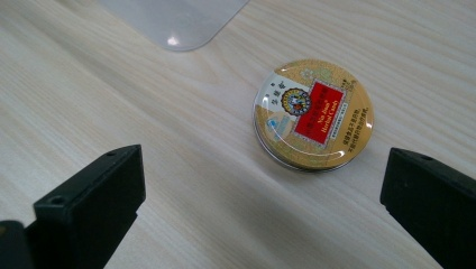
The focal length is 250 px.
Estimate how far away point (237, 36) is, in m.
0.187
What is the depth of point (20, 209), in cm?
14.6
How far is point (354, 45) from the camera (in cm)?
18.5
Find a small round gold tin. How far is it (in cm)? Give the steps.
Pixel: (311, 114)
Endpoints: (254, 115), (373, 115)
Size in pixels = 373 − 254 = 119 px
Physical size ≈ 7.0 cm
Distance = focal length × physical size ÷ size in pixels = 250 × 7.0 ÷ 119 = 14.7 cm
